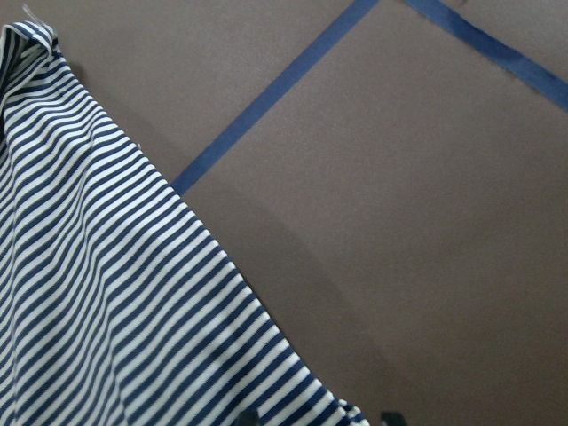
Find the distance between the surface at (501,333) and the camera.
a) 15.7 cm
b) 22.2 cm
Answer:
a
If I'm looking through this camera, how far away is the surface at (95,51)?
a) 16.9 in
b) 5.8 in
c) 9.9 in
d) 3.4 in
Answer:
c
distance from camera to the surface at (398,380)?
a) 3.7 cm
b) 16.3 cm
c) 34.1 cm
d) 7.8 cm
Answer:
b
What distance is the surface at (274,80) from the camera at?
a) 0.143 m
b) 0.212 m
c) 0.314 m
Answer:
b
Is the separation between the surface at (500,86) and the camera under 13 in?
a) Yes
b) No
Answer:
a
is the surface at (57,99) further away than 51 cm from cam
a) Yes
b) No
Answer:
b
